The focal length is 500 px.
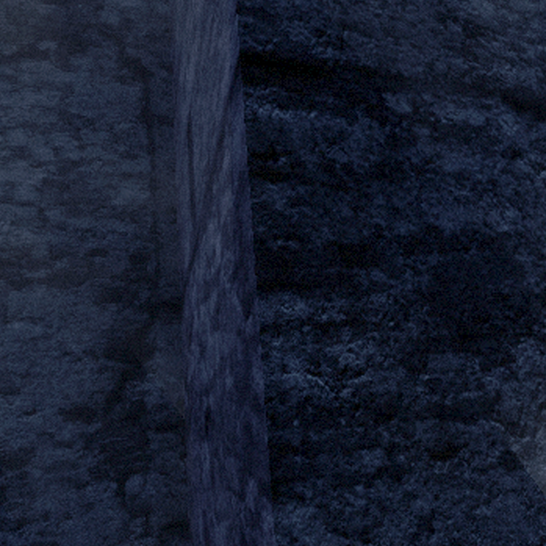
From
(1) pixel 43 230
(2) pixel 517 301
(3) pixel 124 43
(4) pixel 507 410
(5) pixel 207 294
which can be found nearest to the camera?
(4) pixel 507 410

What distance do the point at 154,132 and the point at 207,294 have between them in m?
2.43

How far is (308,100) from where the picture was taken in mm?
1600

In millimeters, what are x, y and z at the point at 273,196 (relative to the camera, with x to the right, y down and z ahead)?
(8, -208, 1454)

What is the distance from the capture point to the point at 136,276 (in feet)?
12.7

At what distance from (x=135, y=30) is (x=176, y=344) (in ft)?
8.94

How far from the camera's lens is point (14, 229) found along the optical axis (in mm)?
3804

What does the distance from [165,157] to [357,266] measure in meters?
3.18

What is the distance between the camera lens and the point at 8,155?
3984mm

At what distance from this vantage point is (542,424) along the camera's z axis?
141 centimetres

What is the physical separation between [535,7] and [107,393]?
328 centimetres

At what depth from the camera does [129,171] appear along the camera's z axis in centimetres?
417

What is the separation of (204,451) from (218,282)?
3.19 ft

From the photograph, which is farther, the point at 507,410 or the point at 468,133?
the point at 468,133

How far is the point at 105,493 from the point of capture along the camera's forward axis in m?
3.31

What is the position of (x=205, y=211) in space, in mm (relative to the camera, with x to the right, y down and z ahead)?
(-293, -263, 2385)

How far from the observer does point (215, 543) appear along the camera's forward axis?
2094 millimetres

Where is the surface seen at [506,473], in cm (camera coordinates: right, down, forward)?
(67, 58, 132)

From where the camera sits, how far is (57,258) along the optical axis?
3798 millimetres

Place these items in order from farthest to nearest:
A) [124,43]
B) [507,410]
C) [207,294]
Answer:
[124,43] → [207,294] → [507,410]

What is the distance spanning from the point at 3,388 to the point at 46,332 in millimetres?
438

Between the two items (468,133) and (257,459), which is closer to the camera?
(257,459)

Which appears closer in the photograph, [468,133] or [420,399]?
[420,399]
